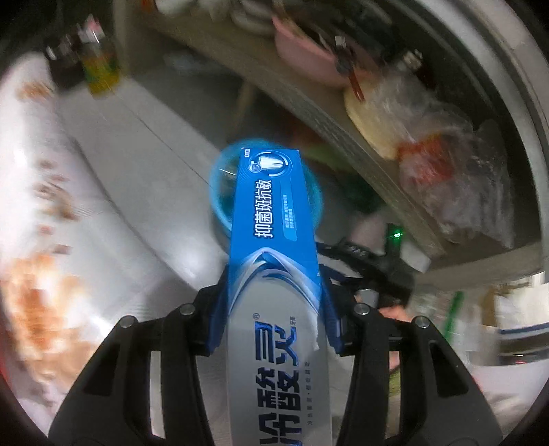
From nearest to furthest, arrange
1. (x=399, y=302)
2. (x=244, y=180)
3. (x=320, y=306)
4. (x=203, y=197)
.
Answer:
(x=320, y=306) → (x=244, y=180) → (x=399, y=302) → (x=203, y=197)

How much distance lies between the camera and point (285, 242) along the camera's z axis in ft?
0.362

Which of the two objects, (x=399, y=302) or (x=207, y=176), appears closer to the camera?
(x=399, y=302)

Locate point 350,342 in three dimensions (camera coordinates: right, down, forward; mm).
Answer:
(28, 45, 64)

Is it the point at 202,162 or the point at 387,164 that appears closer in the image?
the point at 387,164

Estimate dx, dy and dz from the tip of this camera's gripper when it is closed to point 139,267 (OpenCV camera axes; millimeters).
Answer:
(-104, 3, 4)

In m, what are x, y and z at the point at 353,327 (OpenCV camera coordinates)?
(0.030, 0.042, 0.070)

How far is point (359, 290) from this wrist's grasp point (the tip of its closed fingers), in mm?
196

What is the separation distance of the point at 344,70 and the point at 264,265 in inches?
12.55

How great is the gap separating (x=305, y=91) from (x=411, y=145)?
0.801 ft

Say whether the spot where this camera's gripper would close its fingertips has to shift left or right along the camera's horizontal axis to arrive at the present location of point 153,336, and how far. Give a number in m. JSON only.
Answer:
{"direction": "left", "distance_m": 0.048}

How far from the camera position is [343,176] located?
709mm

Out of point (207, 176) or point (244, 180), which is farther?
point (207, 176)

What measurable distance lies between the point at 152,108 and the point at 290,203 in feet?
2.646

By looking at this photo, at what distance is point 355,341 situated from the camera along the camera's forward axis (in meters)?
0.065

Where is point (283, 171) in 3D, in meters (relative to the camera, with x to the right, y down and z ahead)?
(0.005, -0.032, 0.142)

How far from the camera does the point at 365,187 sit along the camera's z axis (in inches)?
28.22

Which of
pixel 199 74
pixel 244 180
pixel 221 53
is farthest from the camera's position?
pixel 199 74

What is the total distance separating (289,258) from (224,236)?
52.4cm

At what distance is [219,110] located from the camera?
0.720 metres

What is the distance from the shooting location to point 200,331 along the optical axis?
0.228 ft

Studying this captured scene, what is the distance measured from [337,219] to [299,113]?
44.8cm

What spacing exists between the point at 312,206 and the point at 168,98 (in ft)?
2.301

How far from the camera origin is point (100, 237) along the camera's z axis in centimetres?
11.9

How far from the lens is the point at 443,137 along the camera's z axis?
12.43 inches

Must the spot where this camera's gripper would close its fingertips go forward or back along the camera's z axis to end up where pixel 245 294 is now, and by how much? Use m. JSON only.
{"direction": "back", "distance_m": 0.039}

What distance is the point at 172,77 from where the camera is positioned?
2.263 feet
